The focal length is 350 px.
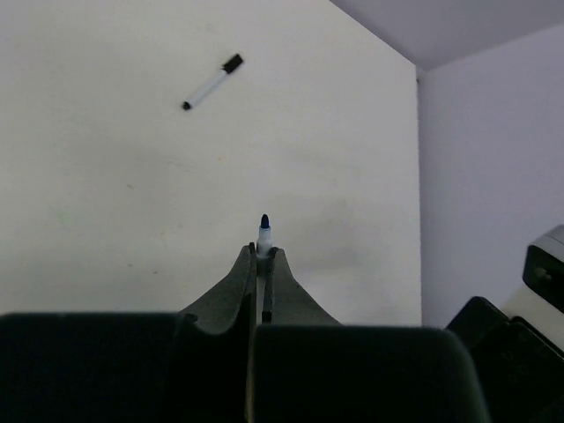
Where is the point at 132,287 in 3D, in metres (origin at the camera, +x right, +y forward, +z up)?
(-0.141, 0.328, -0.071)

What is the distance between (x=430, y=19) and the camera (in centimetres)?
62.1

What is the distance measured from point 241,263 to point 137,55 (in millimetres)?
306

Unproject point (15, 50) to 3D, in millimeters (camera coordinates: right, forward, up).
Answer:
(-211, 272, 130)

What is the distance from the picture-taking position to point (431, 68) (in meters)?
0.792

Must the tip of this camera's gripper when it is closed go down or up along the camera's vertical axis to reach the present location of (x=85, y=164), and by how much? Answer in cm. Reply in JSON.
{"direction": "up", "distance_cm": 6.2}

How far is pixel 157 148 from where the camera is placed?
34.9 cm

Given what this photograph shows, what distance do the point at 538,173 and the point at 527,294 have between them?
0.571 meters

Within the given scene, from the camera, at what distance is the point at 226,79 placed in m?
0.411

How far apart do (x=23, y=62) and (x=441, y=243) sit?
772 millimetres

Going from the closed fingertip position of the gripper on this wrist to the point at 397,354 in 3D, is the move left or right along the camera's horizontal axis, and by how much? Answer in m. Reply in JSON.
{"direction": "right", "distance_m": 0.017}

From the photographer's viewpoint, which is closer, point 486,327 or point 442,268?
point 486,327

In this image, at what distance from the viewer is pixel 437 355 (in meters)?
0.033

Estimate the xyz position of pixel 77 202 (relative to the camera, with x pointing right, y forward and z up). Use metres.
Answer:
(-0.177, 0.299, 0.010)

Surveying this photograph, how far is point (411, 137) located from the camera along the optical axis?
736 millimetres

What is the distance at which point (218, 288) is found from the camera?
3.84 inches

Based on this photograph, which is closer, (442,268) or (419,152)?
(442,268)

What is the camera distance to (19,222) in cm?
27.0

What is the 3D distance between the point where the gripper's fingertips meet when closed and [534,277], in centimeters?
16.0

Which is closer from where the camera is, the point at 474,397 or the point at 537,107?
the point at 474,397

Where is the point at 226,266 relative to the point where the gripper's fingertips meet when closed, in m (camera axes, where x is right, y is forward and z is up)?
(-0.057, 0.252, -0.044)

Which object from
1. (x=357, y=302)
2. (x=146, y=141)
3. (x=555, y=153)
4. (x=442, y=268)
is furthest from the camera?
(x=442, y=268)

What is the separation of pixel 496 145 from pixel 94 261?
74.3 cm

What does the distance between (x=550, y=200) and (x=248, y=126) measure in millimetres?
578

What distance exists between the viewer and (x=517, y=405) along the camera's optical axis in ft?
0.601

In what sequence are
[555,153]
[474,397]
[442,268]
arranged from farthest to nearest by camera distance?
[442,268] → [555,153] → [474,397]

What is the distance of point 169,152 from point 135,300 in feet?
0.498
